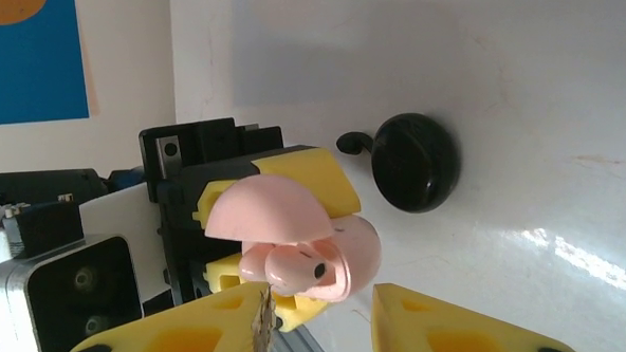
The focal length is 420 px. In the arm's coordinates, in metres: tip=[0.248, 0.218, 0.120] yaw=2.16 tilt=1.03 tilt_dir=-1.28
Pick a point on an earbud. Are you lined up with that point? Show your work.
Earbud: pixel (293, 267)
Spot straight below the gripper: (577, 212)
Offset right in the image ~ -0.021 m
Offset up in the image ~ -0.003 m
Image right, in the arm's axes = (cos(yaw), sin(yaw)) = (cos(2.16), sin(2.16)) = (-0.556, 0.831)
Image up, in the arm's axes = (-sin(yaw), cos(yaw)) = (-0.831, -0.556)
Move = offset right * image right + offset up * image up = -0.021 * (-0.556, 0.831) + (-0.003) * (-0.831, -0.556) = (0.014, -0.016) m
New position = tip + move = (0.248, 0.218) + (0.014, -0.016) = (0.262, 0.202) m
Length of the move = sqrt(0.014**2 + (-0.016)**2) = 0.021 m
Lined up (within 0.02 m)? 0.021 >= 0.02, so no
